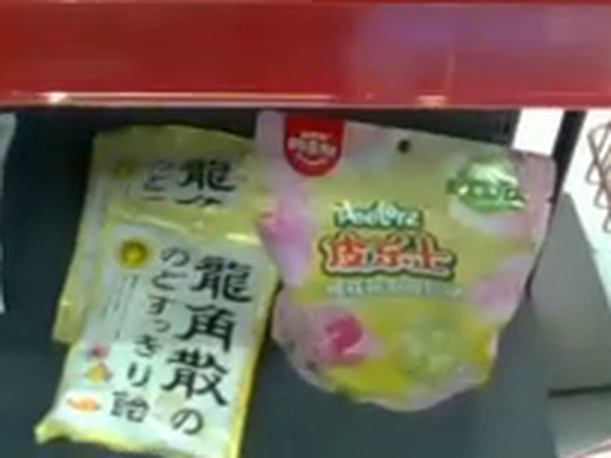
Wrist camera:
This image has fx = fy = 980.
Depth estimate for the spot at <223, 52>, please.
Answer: I'd estimate 31.1 cm.
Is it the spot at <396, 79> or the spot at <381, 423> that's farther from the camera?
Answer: That would be the spot at <381, 423>.
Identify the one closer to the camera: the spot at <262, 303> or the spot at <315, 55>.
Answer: Closer: the spot at <315, 55>
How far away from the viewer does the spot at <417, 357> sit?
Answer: 63.3 cm or so.
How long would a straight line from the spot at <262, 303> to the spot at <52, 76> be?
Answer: Just about 39.3 cm.
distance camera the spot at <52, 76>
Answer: 31.1 cm from the camera.
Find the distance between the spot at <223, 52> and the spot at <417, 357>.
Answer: It's about 36.2 cm.
